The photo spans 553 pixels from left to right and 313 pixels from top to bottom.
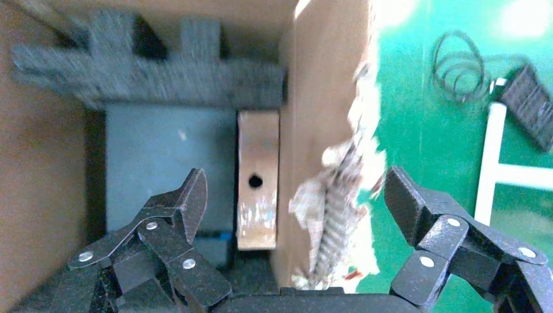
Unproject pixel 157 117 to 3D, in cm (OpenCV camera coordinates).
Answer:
(-15.6, -5.5, 36.5)

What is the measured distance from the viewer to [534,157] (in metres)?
0.371

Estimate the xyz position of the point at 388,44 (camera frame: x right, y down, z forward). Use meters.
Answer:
(0.127, -0.133, 0.327)

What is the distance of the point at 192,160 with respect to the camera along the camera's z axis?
374 millimetres

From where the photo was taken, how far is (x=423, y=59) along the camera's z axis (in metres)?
0.334

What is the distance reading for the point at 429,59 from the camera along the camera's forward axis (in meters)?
0.335

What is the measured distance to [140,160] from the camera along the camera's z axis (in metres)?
0.368

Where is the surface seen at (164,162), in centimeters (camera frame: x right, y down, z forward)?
(-14.9, 0.4, 37.1)

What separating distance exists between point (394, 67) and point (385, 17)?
0.185ft

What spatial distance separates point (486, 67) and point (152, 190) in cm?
45.0

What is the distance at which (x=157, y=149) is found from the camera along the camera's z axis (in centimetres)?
36.9

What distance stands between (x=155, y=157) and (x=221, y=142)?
8.8cm

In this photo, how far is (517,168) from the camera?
370 millimetres

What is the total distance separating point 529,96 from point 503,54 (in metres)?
0.061

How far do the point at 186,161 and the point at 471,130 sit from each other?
36.6 centimetres

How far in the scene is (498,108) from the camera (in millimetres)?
353

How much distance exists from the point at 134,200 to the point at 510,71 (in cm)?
50.6

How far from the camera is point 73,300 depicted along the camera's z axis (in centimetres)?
7.3
